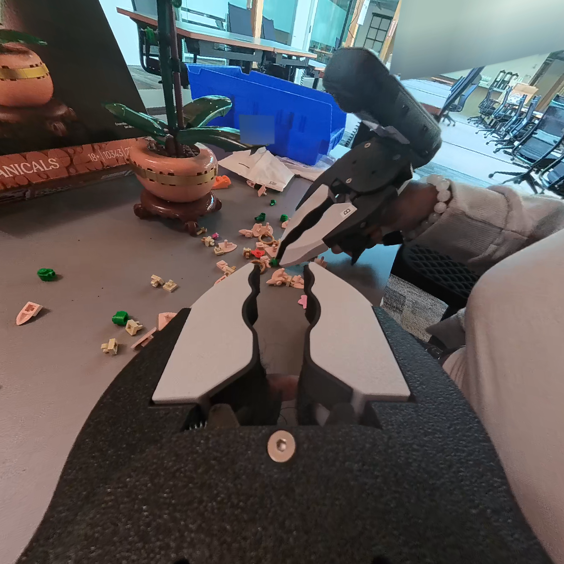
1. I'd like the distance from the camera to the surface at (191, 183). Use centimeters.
About 22.8 cm.
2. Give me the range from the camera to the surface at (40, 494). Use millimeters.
About 110 mm.
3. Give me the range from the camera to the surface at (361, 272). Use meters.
About 0.276 m.
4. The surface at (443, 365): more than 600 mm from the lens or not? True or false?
False.
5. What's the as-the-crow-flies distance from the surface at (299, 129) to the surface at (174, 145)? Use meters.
About 0.291 m.
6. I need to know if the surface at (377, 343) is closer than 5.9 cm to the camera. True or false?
False.
